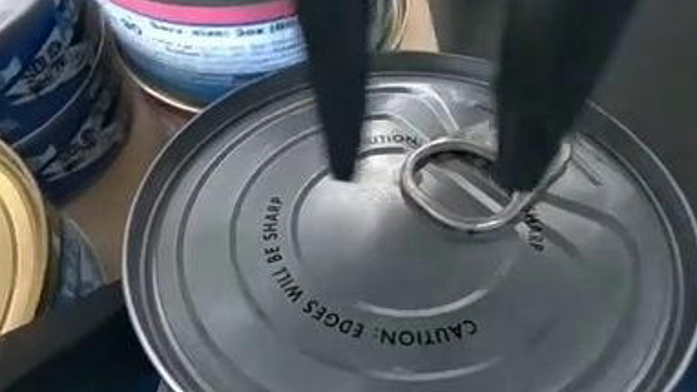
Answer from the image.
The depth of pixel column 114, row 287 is 9 cm.
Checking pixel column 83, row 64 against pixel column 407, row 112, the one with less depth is pixel column 407, row 112.
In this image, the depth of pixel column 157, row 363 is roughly 8 cm.
